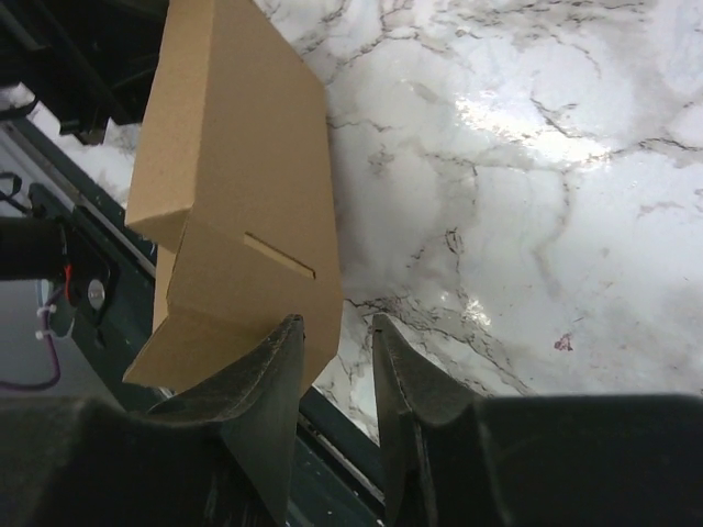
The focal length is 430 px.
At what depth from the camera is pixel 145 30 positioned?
18.9 centimetres

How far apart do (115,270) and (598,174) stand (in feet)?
1.284

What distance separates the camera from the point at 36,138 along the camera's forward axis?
49.1 cm

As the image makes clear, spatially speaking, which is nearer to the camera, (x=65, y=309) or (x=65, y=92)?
(x=65, y=92)

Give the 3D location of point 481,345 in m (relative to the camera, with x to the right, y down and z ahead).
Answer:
(0.062, 0.039, 0.210)

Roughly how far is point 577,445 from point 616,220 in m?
0.175

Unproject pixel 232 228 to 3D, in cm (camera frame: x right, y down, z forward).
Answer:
(-3.8, -1.1, 13.3)

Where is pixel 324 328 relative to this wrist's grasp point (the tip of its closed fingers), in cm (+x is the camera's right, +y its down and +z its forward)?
(-0.6, 0.6, 2.7)

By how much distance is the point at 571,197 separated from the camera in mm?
185

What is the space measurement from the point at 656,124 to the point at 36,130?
59.0 centimetres

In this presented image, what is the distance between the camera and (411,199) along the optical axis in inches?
8.98

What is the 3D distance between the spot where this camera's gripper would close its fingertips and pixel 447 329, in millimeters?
90

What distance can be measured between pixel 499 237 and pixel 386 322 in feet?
0.322

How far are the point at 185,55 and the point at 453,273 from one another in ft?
0.492

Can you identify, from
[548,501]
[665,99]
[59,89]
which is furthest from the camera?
[59,89]

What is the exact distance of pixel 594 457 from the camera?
0.031 m

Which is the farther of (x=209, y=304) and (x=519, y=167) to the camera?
(x=519, y=167)

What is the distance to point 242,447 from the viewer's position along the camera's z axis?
68 millimetres

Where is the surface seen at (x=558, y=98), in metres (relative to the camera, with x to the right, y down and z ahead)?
(0.089, -0.073, 0.187)

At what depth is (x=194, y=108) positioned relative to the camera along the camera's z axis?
13.7 centimetres

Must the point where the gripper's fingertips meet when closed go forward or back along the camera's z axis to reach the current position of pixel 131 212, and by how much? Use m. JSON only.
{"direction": "back", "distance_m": 0.023}

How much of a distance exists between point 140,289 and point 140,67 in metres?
0.228

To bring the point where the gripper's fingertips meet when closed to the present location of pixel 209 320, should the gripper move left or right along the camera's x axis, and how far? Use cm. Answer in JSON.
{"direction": "left", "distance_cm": 3.7}

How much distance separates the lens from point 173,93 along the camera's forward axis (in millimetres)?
145

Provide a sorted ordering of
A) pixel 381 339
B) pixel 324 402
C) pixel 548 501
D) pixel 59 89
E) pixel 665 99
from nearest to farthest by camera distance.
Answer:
1. pixel 548 501
2. pixel 381 339
3. pixel 665 99
4. pixel 59 89
5. pixel 324 402

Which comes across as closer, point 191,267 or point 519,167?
point 191,267

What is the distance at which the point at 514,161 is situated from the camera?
19.8cm
